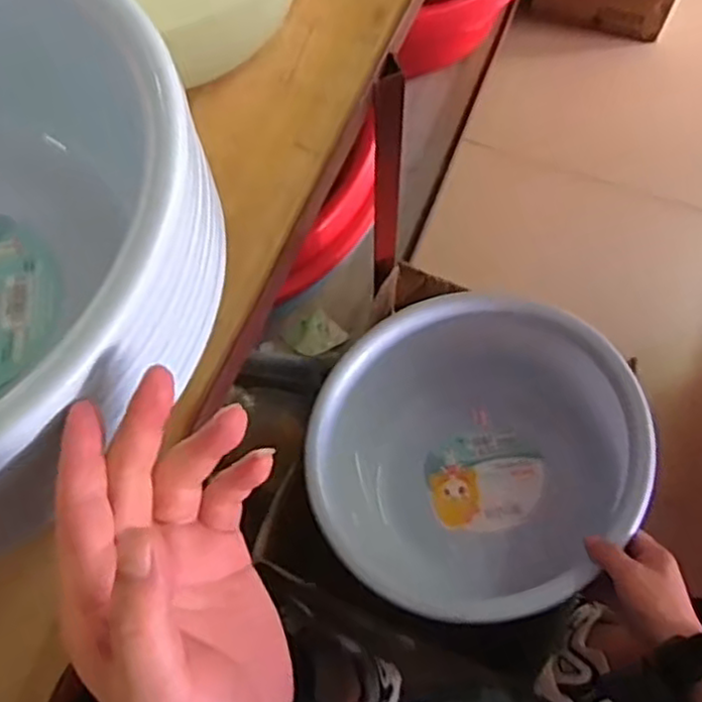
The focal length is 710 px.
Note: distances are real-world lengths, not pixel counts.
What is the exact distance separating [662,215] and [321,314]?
2.229 feet

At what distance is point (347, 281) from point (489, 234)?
0.903ft

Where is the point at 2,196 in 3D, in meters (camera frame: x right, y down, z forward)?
(-0.247, -0.110, 0.511)

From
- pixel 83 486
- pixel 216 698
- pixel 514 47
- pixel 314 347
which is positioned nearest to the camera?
pixel 216 698

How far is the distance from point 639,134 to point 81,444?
71.96 inches

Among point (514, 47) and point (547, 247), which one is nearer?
point (547, 247)

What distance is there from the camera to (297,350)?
1231 millimetres

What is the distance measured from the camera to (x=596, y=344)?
763mm

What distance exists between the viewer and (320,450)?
2.551 ft

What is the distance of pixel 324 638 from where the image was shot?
0.886 m

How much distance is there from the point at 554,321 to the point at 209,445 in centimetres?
58.7

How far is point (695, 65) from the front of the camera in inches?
64.92

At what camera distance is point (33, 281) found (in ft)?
1.522

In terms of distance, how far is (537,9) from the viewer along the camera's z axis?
164.1 centimetres

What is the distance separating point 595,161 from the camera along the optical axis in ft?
6.262

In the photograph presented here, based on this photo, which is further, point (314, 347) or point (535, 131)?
point (535, 131)

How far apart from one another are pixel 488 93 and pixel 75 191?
1705 mm

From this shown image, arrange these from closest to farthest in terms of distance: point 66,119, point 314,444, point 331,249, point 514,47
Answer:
point 66,119 → point 314,444 → point 331,249 → point 514,47

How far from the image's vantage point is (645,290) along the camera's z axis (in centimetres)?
129.9

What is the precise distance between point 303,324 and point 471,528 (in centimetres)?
53.2

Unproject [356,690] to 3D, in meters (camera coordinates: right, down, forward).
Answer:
(0.007, 0.425, 0.891)

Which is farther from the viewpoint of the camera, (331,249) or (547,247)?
(547,247)

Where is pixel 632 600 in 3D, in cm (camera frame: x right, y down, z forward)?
(24.3, 21.5, 60.8)
